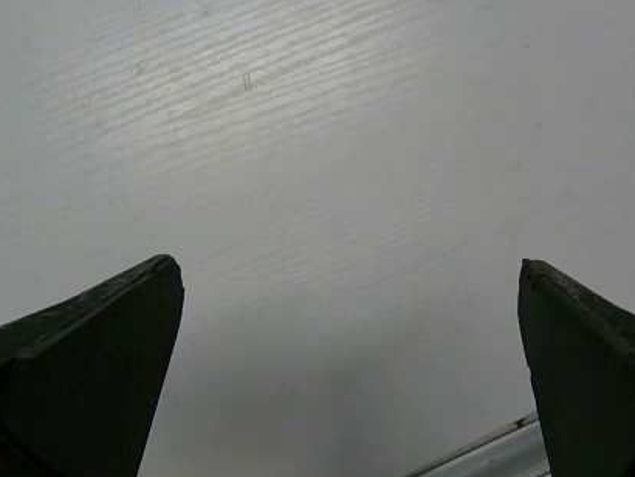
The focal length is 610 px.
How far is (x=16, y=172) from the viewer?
278mm

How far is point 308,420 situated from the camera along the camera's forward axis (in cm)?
29.5

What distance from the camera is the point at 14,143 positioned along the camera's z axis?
27.7 cm

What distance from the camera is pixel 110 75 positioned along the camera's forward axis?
279 millimetres

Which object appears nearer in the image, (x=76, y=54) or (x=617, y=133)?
(x=76, y=54)

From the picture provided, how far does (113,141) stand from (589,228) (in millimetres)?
234

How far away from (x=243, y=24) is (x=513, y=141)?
14.2cm

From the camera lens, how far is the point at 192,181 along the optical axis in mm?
284

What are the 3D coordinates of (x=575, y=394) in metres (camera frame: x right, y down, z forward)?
(0.045, 0.027, 0.104)

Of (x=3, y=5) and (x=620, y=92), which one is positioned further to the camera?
(x=620, y=92)

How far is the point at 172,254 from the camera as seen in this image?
28.6 centimetres

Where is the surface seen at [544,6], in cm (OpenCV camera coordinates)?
(11.4, -11.7, 29.1)

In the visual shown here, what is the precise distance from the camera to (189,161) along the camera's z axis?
11.15 inches

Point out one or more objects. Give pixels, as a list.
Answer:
- aluminium rail [536, 460]

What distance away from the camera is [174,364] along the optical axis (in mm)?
289

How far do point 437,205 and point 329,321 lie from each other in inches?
3.01
